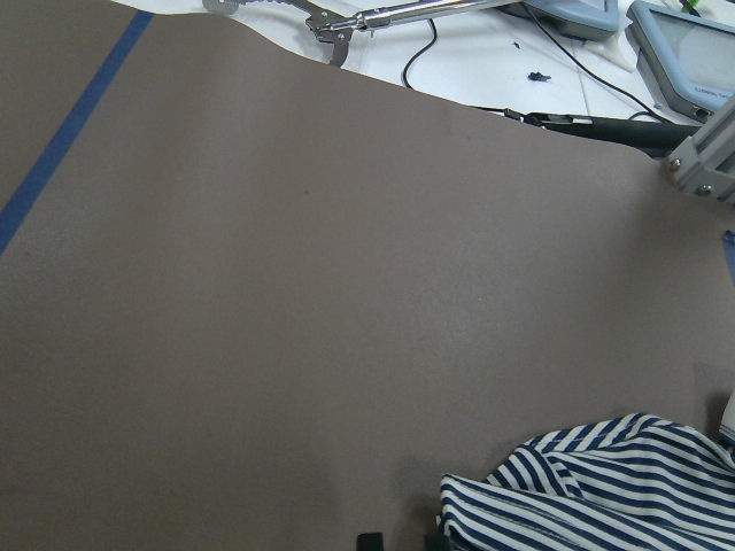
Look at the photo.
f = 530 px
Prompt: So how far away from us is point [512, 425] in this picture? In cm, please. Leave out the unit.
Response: 24.1

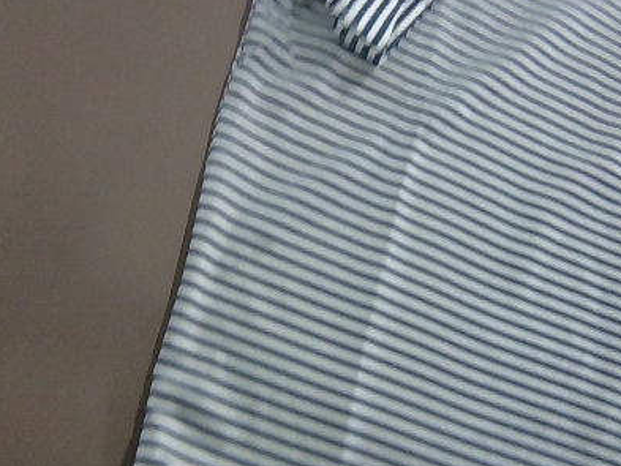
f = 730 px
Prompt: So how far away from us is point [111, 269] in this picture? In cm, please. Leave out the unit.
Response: 29.7

